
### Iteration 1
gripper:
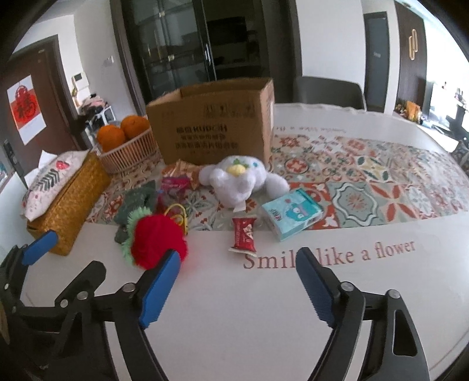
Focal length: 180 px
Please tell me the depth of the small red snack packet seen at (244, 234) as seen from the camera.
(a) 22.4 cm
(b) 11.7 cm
(a) 22.4 cm
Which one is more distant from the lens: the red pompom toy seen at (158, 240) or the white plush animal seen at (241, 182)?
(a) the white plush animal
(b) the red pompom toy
(a) the white plush animal
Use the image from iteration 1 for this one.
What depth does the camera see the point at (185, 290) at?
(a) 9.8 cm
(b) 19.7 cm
(b) 19.7 cm

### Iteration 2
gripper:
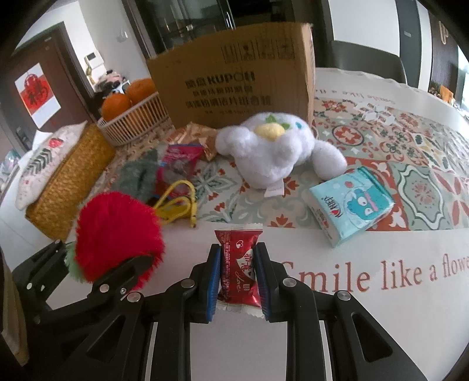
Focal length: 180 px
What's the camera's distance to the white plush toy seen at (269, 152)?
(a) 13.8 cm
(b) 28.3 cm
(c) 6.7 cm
(a) 13.8 cm
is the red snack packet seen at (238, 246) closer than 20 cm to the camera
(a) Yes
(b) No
(a) Yes

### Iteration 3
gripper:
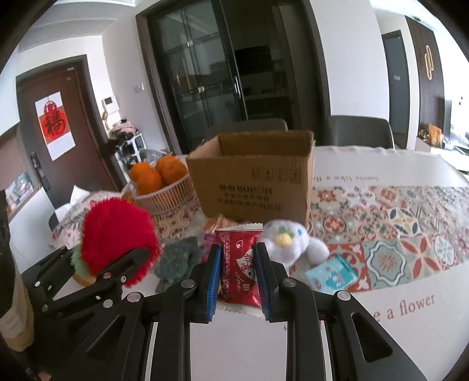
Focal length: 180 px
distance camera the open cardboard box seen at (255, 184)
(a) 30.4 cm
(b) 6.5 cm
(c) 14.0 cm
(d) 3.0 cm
(a) 30.4 cm
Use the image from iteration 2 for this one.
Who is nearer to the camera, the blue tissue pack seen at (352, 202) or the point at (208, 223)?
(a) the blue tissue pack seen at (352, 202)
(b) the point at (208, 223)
(a) the blue tissue pack seen at (352, 202)
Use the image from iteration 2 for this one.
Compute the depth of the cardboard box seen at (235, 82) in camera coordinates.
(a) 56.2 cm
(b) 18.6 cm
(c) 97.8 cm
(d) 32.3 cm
(b) 18.6 cm
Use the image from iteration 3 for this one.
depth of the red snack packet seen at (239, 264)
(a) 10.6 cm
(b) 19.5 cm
(a) 10.6 cm
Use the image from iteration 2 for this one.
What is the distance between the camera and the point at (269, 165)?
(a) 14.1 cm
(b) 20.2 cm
(a) 14.1 cm
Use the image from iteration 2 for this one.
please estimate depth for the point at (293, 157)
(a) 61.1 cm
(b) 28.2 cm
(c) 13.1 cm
(c) 13.1 cm
